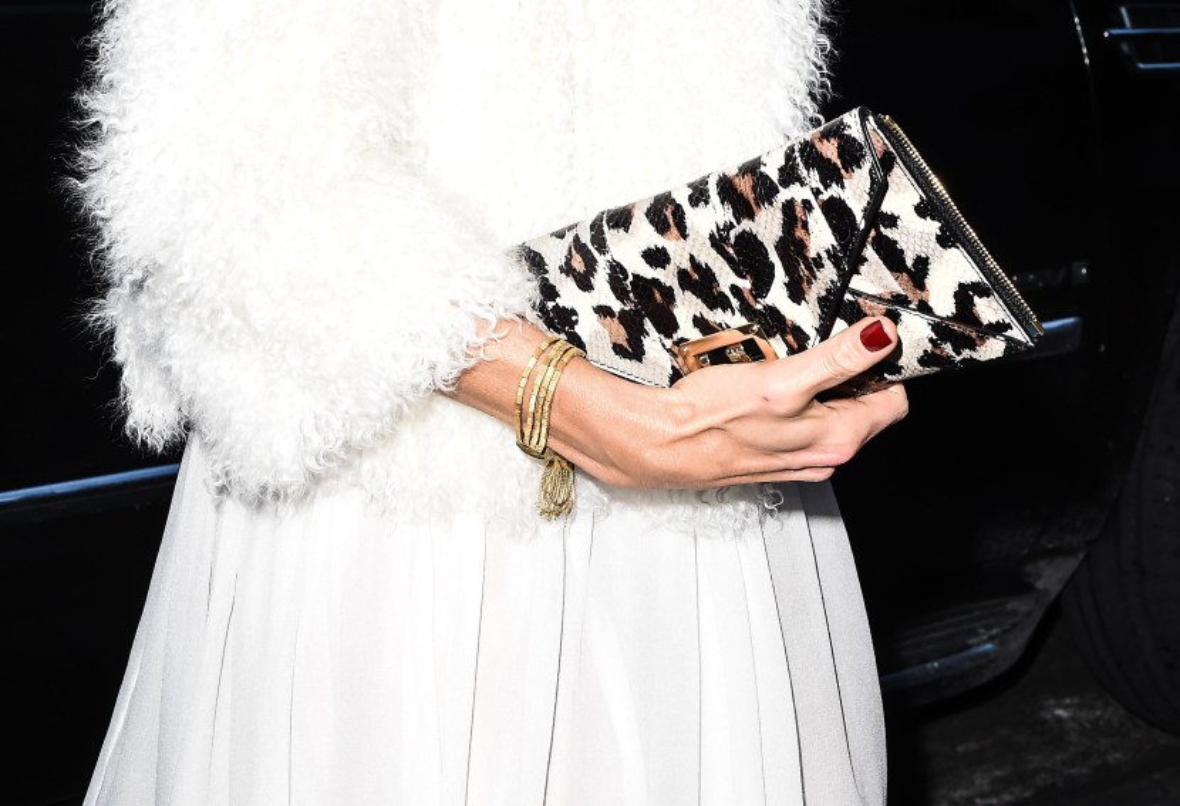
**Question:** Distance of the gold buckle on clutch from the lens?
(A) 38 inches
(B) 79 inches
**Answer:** A

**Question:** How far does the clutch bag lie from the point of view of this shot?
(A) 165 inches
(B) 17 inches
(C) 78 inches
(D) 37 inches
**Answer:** D

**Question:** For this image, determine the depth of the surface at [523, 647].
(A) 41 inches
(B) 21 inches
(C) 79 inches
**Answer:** A

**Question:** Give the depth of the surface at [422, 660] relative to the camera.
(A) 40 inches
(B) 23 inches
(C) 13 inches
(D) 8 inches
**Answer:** A

